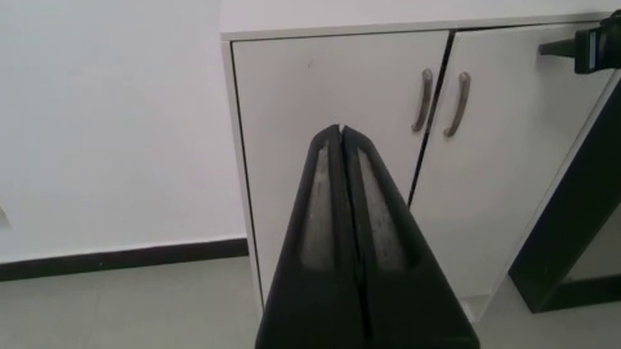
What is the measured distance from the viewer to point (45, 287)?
1099mm

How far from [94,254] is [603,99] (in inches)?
44.65

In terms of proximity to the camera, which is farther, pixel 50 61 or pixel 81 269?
pixel 81 269

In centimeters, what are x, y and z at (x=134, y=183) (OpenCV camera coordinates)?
(-39.7, 2.0, 94.7)

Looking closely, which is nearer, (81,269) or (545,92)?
(545,92)

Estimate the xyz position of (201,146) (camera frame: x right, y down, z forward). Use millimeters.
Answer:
(-234, -61, 901)

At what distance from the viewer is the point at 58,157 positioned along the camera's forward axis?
2.848 ft

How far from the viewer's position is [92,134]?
2.754 feet

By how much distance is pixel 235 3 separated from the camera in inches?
18.91

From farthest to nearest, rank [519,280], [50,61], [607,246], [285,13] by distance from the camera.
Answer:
[519,280]
[607,246]
[50,61]
[285,13]

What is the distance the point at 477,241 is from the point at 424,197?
0.646ft

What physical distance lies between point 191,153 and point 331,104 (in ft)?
1.60

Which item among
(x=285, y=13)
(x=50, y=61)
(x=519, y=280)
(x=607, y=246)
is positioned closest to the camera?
(x=285, y=13)

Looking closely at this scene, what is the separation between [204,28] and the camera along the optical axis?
0.72 meters

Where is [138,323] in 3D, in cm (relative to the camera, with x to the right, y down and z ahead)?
(-42.5, 36.9, 104.8)

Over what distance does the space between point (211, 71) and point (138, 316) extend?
2.168ft

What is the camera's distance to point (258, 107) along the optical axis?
49.5 centimetres

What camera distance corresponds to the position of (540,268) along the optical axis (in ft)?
3.30

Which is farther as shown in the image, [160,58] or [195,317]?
[195,317]

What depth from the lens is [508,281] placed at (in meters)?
1.15

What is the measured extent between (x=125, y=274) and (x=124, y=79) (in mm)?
591

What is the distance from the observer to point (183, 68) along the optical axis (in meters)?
0.77

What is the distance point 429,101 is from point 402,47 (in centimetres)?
8.8
